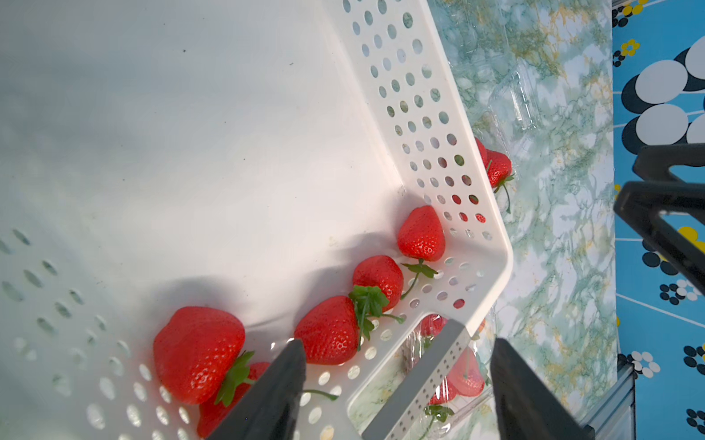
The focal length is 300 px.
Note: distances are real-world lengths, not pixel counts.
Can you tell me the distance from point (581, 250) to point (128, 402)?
1.829ft

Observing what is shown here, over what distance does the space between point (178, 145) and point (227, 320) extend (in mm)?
97

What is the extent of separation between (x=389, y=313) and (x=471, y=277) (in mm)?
66

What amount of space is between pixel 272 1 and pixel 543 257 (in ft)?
1.371

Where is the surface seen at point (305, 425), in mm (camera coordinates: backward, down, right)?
(-191, 110, -25)

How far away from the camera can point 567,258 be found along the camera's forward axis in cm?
42.7

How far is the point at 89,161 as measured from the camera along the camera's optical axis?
0.165 metres

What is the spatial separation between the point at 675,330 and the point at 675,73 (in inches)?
18.17

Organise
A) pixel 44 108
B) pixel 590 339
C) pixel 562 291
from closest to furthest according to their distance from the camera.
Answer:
pixel 44 108
pixel 562 291
pixel 590 339

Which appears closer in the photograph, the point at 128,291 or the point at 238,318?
the point at 128,291

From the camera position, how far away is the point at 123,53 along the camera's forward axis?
166 mm

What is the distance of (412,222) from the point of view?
9.50 inches

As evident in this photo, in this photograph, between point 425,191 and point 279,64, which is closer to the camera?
point 279,64

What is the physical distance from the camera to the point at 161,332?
0.594 ft

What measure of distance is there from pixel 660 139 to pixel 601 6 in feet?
0.883

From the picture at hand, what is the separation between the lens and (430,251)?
0.237m

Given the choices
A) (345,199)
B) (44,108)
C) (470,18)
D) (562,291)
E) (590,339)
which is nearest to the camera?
(44,108)

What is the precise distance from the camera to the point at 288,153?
211 mm

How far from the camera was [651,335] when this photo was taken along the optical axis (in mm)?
547

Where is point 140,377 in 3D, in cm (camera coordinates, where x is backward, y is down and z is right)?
(-17.2, 7.1, -10.3)

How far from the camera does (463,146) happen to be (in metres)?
0.184

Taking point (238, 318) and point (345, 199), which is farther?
point (345, 199)

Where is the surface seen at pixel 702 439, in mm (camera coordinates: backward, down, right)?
(-505, 379, 638)
